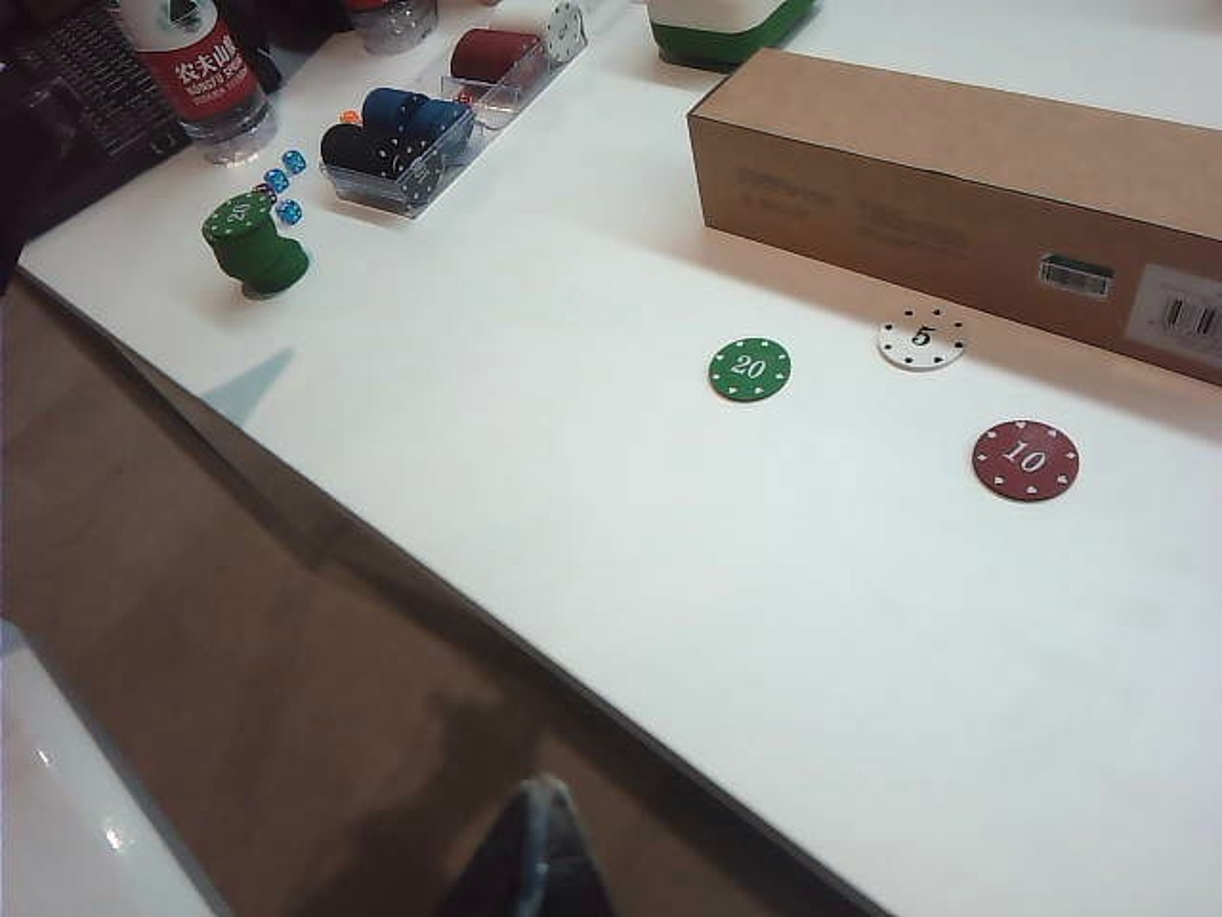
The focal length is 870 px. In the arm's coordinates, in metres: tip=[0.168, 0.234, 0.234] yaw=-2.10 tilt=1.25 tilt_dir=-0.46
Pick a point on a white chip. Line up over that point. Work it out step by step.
White chip: at (923, 339)
Going straight down, the gripper lands: below the image
Offset right in the image ≈ 0.097 m
Offset up in the image ≈ 0.265 m
Image right, in the arm's axes = (cos(yaw), sin(yaw)) = (cos(-2.10), sin(-2.10)) = (-0.505, -0.863)
Image up, in the arm's axes = (-sin(yaw), cos(yaw)) = (0.863, -0.505)
Move = offset right × image right + offset up × image up = 0.097 × (-0.505, -0.863) + 0.265 × (0.863, -0.505) = (0.180, -0.218) m
Target = tip + move = (0.168, 0.234) + (0.180, -0.218) = (0.348, 0.016) m
Length of the move = √(0.180² + (-0.218)²) = 0.283 m
Already lined up (within 0.02 m)? 0.283 ≥ 0.02, so no
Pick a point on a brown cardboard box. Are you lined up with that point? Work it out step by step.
Brown cardboard box: at (1062, 218)
Going straight down, the gripper lands: below the image
Offset right in the image ≈ 0.147 m
Offset up in the image ≈ 0.261 m
Image right, in the arm's axes = (cos(yaw), sin(yaw)) = (cos(-2.10), sin(-2.10)) = (-0.505, -0.863)
Image up, in the arm's axes = (-sin(yaw), cos(yaw)) = (0.863, -0.505)
Move = offset right × image right + offset up × image up = 0.147 × (-0.505, -0.863) + 0.261 × (0.863, -0.505) = (0.151, -0.259) m
Target = tip + move = (0.168, 0.234) + (0.151, -0.259) = (0.319, -0.025) m
Length of the move = √(0.151² + (-0.259)²) = 0.300 m
Lined up (within 0.02 m)? 0.300 ≥ 0.02, so no
